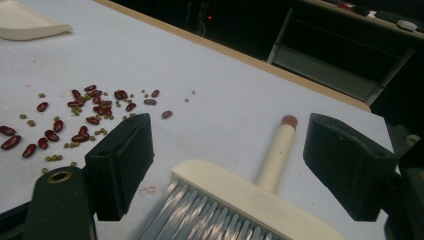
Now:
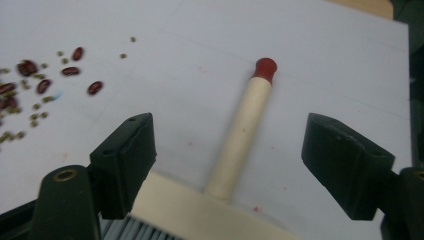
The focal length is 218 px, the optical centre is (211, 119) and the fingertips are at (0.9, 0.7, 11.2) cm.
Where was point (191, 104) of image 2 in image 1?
[236, 137]
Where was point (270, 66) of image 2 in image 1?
[293, 120]
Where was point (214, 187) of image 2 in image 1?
[263, 184]
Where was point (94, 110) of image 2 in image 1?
[165, 128]
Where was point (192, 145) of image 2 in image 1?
[238, 162]
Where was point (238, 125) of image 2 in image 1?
[275, 149]
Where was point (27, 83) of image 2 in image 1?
[119, 103]
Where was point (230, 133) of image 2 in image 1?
[268, 156]
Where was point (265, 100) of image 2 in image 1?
[292, 139]
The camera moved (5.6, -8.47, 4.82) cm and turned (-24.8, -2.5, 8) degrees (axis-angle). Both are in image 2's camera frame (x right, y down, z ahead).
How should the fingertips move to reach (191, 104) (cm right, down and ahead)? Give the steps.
Same point in image 1: (236, 137)
Lens distortion: small
With the camera's turn undone = (236, 137) rotated by (24.8, 2.5, -8) degrees = (243, 35)
Parallax in y = 35 - 104 = -69 px
Pixels from centre = 35 - 119 = -84 px
Depth = (focal length * move down - pixels from centre * move ahead) / parallax = (218 * (-8.47) - (-84) * 4.82) / (-69) = (-1846.46 - (-404.88)) / (-69) = -1441.58 / (-69) = 20.9 cm
Right of the camera = (x - centre x) * depth / focal length = (191 - 211) * 20.9 / 218 = -1.9 cm
Down from the camera = (y - centre y) * depth / focal length = (104 - 119) * 20.9 / 218 = -1.4 cm
From the fingertips = (right, down, depth) - fingertips = (-1.9, -1.4, 20.9) - (0.9, 0.7, 11.2) = (-2.8, -2.1, 9.7) cm
Would closing now pinch that exact spot? no
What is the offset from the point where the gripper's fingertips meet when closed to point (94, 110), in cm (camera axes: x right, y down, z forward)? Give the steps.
Same point in image 1: (165, 128)
Lens distortion: small
With the camera's turn undone = (165, 128) rotated by (24.8, 2.5, -8) degrees = (167, 36)
Parallax in y = 36 - 110 = -74 px
Pixels from centre = 36 - 119 = -83 px
Depth = (focal length * move down - pixels from centre * move ahead) / parallax = (218 * (-8.47) - (-83) * 4.82) / (-74) = (-1846.46 - (-400.06)) / (-74) = -1446.4 / (-74) = 19.5 cm
Right of the camera = (x - centre x) * depth / focal length = (94 - 211) * 19.5 / 218 = -10.5 cm
Down from the camera = (y - centre y) * depth / focal length = (110 - 119) * 19.5 / 218 = -0.8 cm
From the fingertips = (right, down, depth) - fingertips = (-10.5, -0.8, 19.5) - (0.9, 0.7, 11.2) = (-11.4, -1.5, 8.3) cm
Would closing now pinch that exact spot? no
